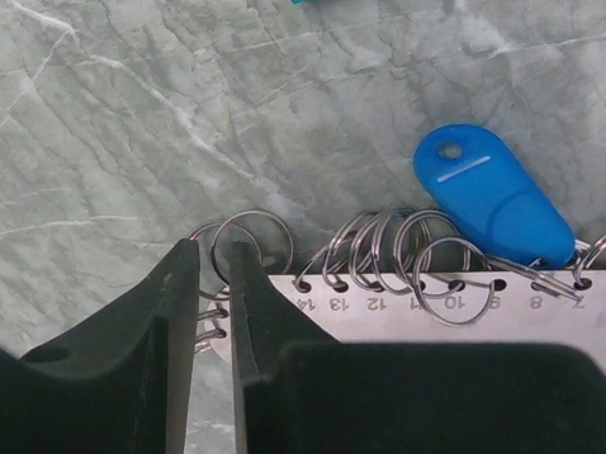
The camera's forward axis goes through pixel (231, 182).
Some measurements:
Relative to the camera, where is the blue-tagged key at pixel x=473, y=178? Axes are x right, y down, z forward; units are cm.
(5.8, -0.1, 13.1)
